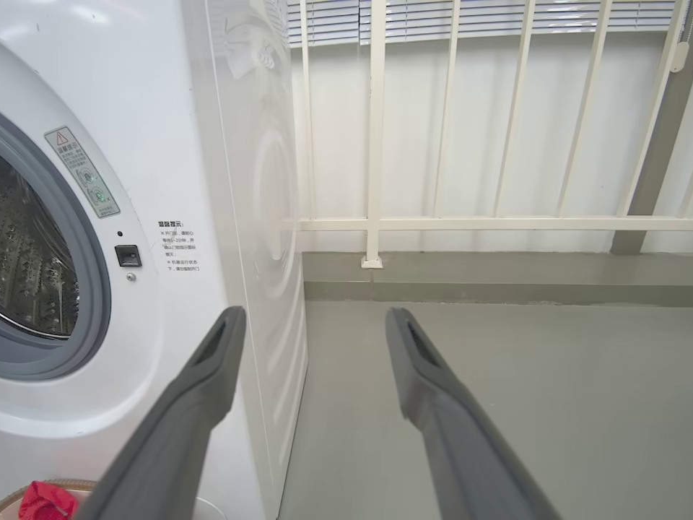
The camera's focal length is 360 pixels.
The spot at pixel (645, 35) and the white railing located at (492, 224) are 0.691 metres apart.
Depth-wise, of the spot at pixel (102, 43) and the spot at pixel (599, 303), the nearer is the spot at pixel (102, 43).
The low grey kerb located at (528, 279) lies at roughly 1.203 metres from the camera.
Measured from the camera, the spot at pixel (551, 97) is 1.211 metres away.
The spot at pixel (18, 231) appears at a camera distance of 0.563 metres.
